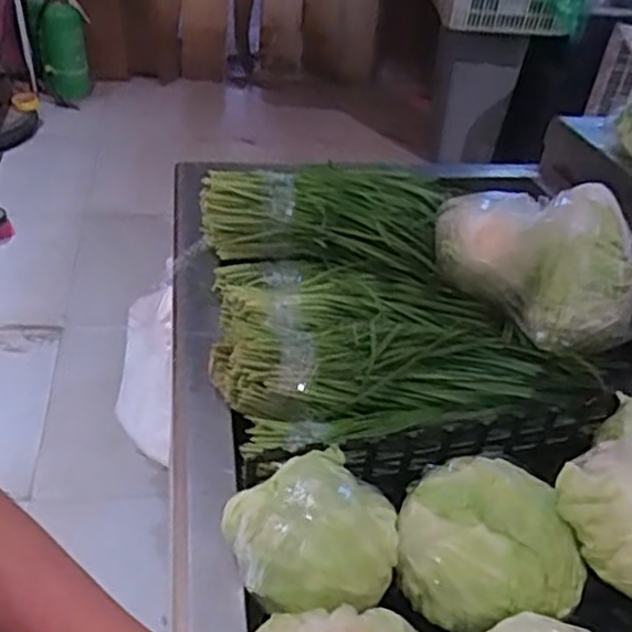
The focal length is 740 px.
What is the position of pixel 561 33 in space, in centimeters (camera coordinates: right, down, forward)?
(67.3, -76.9, 212.7)

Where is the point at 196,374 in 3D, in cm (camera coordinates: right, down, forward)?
(-12.5, 6.2, 76.1)

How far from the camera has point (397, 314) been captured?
32.03 inches

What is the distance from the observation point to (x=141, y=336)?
1255mm

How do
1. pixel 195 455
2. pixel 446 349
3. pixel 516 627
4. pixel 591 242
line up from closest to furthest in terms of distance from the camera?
pixel 516 627 < pixel 195 455 < pixel 446 349 < pixel 591 242

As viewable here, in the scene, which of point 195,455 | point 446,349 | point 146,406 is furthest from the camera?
point 146,406

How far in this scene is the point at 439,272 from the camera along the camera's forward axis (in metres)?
0.872

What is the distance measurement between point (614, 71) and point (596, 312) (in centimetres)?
166.6

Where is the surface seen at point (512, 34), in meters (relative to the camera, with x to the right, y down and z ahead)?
(0.555, -0.792, 2.193)

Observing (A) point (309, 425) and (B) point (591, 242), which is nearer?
(A) point (309, 425)

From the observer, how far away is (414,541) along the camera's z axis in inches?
22.37

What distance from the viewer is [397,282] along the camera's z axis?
0.858 m

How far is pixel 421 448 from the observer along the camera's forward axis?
657mm

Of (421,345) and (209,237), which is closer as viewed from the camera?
(421,345)

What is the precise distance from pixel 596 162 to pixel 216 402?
67.1cm

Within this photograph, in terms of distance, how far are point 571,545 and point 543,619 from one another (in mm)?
76

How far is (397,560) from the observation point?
0.564m

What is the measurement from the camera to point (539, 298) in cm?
84.1

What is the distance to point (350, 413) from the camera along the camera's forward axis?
2.367ft

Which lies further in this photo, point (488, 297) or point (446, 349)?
point (488, 297)

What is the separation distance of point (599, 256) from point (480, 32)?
158.0 cm

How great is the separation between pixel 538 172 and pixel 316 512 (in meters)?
0.786

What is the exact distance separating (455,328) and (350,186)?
0.215 meters
